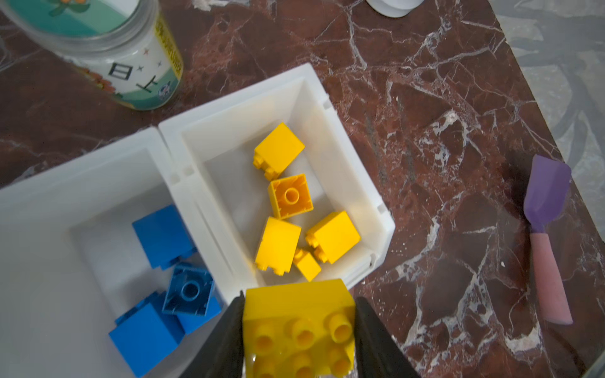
Query: Okay, the spot at pixel (276, 323) versus the spot at pixel (294, 243): which one's closer to the camera?
[A] the spot at pixel (276, 323)
[B] the spot at pixel (294, 243)
Result: [A]
Query: From the camera's viewpoint, is the spot at pixel (320, 181) closer in than the spot at pixel (251, 326)?
[A] Yes
[B] No
Result: [B]
Query: More than 7.6cm between the camera and the spot at pixel (55, 240)?
[A] No
[B] Yes
Result: [B]
